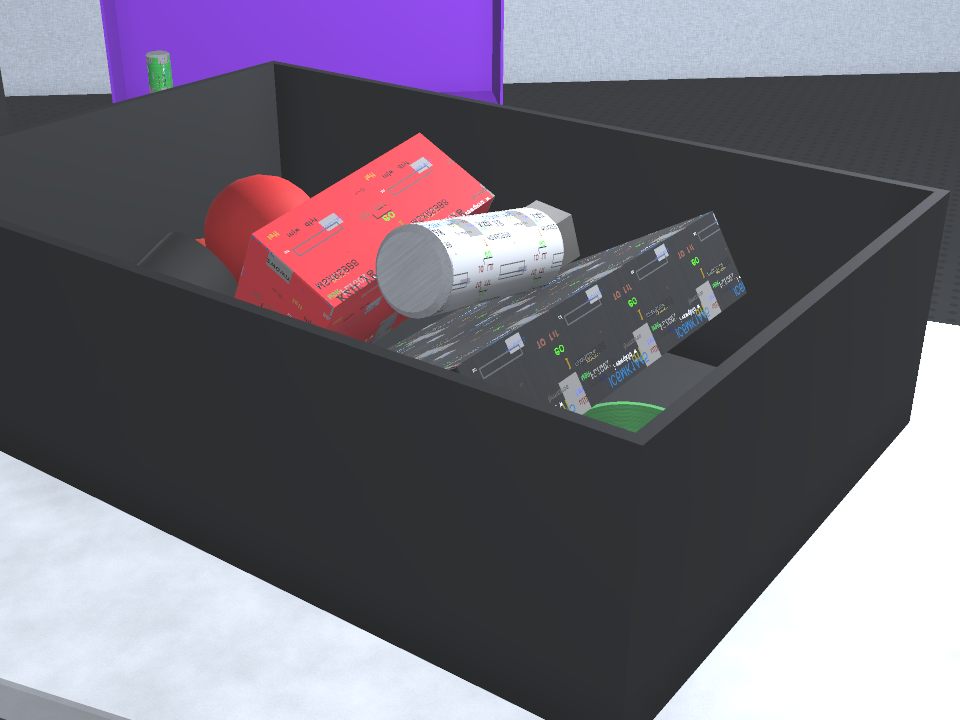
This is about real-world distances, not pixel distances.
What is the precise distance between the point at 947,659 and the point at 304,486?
35.0 centimetres

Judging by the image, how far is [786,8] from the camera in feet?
14.099

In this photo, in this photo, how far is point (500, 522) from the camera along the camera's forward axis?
58.7cm

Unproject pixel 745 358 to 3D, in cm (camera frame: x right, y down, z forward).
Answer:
(12.5, -0.1, 59.3)

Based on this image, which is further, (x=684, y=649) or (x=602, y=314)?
(x=602, y=314)

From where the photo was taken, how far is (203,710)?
0.627 meters

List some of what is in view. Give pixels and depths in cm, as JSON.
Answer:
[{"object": "can", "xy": [467, 260], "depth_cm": 70.5}]

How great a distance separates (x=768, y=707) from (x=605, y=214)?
1.452 ft

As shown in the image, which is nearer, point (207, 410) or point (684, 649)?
point (684, 649)

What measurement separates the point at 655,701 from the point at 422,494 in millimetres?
152

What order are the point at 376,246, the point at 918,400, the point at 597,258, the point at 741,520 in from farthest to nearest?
the point at 918,400 > the point at 597,258 > the point at 376,246 > the point at 741,520

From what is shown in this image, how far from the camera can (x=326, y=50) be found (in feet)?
9.905

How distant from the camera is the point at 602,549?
0.555 metres

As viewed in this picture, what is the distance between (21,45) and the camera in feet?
13.347

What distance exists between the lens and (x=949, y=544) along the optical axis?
757 millimetres

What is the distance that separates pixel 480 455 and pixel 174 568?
24.7 centimetres

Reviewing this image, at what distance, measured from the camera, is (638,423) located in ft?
2.357

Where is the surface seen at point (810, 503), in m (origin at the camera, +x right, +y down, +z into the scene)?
(0.194, 0.084, 0.741)
